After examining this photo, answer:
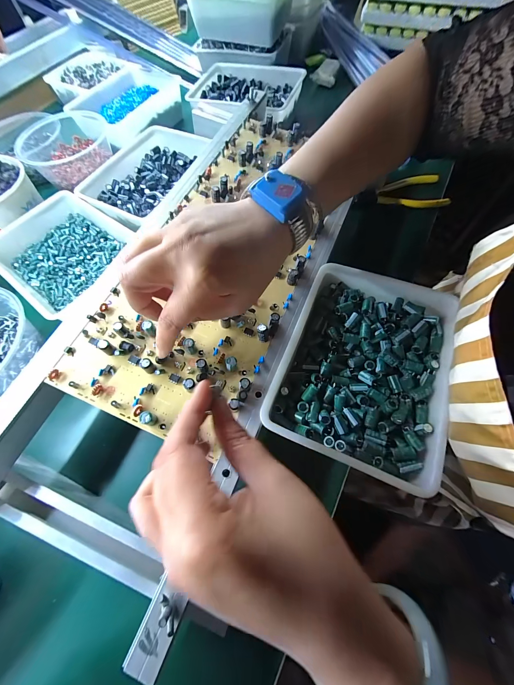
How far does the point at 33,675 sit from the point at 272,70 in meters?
0.89

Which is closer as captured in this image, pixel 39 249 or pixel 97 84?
pixel 39 249

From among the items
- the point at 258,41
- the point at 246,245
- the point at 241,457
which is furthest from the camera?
the point at 258,41

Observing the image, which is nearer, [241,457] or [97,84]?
[241,457]

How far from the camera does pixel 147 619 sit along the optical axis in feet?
0.58

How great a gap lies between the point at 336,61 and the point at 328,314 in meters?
0.67

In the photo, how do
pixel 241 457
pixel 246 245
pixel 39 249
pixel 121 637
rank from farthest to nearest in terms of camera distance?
pixel 39 249 → pixel 121 637 → pixel 246 245 → pixel 241 457

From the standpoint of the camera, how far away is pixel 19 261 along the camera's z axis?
14.65 inches

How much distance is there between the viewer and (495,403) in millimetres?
169

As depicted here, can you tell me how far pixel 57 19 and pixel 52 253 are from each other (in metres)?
0.69

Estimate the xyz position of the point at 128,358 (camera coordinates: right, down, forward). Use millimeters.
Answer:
(-121, 16, 246)

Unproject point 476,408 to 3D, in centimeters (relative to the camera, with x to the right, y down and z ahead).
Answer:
(14.9, 4.5, 18.0)

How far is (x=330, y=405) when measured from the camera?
0.26 m

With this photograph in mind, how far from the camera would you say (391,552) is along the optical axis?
597 millimetres

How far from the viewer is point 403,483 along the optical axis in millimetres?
206

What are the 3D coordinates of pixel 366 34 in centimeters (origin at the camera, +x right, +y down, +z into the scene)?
(23.6, -66.6, 57.9)

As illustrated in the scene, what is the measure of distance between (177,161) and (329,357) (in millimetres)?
420

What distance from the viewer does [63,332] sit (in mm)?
256

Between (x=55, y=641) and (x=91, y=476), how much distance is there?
136 mm

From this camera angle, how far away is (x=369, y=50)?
587 mm

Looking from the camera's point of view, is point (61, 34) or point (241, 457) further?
point (61, 34)

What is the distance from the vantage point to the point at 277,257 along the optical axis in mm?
218

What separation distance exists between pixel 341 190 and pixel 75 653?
481 millimetres
